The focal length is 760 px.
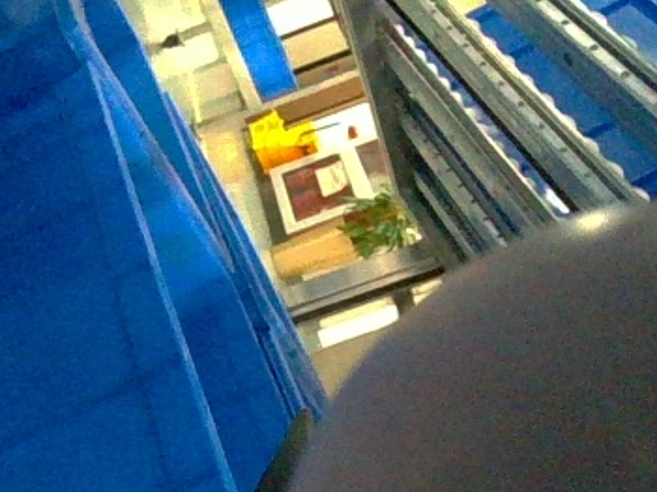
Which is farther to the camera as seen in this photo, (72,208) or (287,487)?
(72,208)

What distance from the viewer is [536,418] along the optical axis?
65 mm

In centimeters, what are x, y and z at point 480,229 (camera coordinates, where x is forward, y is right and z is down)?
(102.6, 20.5, -2.1)

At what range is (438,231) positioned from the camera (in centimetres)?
121.0

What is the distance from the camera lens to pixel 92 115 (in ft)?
1.70

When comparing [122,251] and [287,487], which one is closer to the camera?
[287,487]

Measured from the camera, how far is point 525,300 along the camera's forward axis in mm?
73

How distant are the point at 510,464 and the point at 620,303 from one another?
18 mm

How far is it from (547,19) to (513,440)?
1.862 feet

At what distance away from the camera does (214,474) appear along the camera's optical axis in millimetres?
343

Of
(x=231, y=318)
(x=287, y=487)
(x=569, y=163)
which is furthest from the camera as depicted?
(x=569, y=163)

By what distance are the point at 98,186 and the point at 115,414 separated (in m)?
0.16

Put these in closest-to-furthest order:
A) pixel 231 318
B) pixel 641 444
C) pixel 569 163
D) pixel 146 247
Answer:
pixel 641 444 → pixel 146 247 → pixel 231 318 → pixel 569 163

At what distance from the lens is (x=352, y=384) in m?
0.08

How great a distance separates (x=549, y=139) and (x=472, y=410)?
92.1 centimetres

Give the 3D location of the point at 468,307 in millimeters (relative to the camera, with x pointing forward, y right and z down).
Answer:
(76, 14, 6)

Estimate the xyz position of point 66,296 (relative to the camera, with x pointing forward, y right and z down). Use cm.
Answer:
(43.1, -15.2, 3.0)

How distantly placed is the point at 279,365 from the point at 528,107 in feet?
1.33

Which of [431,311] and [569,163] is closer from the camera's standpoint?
[431,311]

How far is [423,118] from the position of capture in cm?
101.9

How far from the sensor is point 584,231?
0.08 meters

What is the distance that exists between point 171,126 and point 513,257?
35.91 inches

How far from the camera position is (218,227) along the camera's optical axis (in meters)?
0.91
